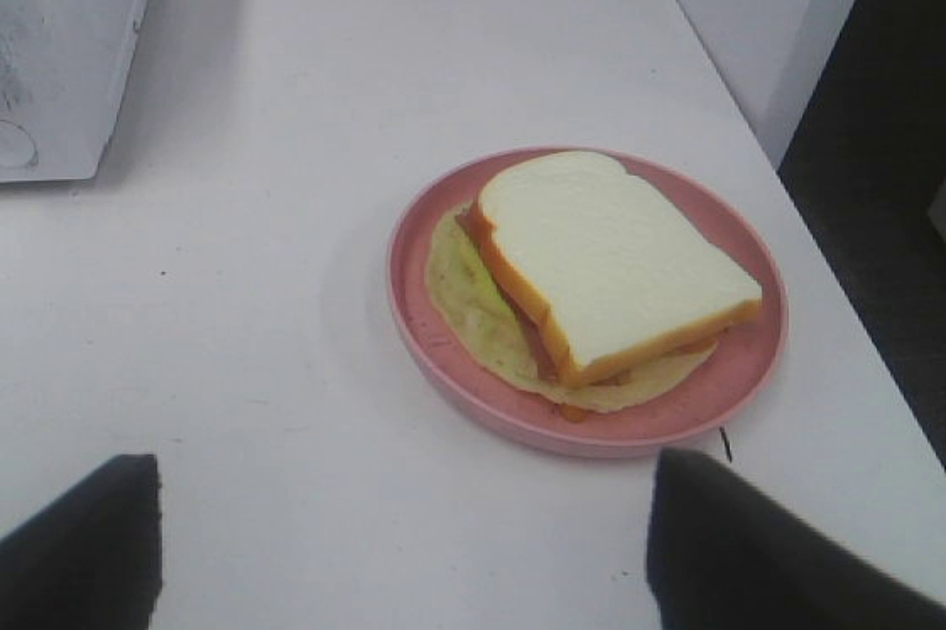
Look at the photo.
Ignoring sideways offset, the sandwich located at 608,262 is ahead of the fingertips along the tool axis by 11.4 in.
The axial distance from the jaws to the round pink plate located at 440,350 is 11.9 in.
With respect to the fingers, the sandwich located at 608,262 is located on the right.
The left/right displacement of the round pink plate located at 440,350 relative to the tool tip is 1.0 in to the right.
